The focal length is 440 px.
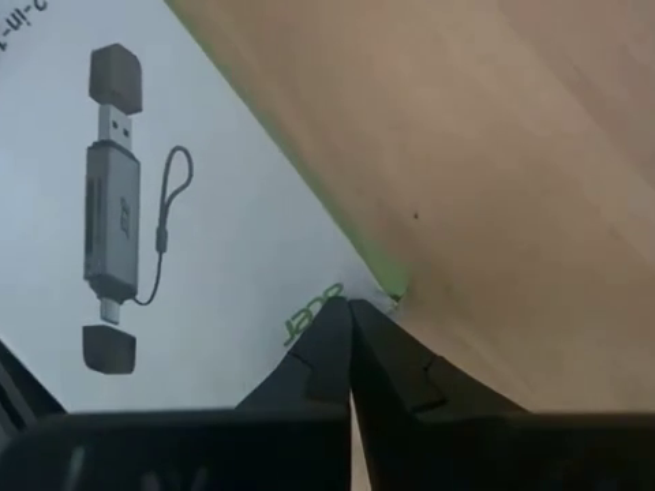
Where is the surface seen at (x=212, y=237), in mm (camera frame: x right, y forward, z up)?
(-28, 106, 2)

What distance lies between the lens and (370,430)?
0.086m

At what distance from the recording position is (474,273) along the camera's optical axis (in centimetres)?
9.1

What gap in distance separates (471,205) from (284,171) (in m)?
0.041

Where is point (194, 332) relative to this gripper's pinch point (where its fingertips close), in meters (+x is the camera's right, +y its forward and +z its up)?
(-0.042, 0.001, -0.004)

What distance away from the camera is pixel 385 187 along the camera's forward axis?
3.75 inches

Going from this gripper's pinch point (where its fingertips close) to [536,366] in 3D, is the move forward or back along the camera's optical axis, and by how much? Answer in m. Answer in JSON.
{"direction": "back", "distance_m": 0.020}

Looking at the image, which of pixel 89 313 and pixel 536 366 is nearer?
pixel 536 366

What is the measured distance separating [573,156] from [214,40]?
0.266 ft

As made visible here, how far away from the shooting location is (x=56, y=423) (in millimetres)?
34

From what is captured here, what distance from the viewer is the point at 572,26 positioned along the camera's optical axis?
0.080 metres

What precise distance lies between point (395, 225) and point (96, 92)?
0.079 metres

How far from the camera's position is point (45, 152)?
0.352ft

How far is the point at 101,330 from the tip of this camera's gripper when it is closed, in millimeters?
66

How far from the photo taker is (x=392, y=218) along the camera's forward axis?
0.313 feet

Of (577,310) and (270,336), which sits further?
(270,336)

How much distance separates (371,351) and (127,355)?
0.068 m

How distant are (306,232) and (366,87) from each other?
3.4 cm

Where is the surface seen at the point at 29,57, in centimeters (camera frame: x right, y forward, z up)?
(-7.4, 10.8, 4.7)

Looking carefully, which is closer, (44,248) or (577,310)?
(577,310)

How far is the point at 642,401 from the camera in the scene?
84 millimetres

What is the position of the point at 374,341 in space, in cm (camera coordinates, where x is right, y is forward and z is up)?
(0.8, 8.1, -1.7)

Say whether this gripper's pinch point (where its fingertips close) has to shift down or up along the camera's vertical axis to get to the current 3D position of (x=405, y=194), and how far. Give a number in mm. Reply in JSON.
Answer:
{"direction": "up", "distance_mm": 29}

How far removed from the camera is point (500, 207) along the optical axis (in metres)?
0.088

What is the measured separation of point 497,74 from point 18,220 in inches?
4.54
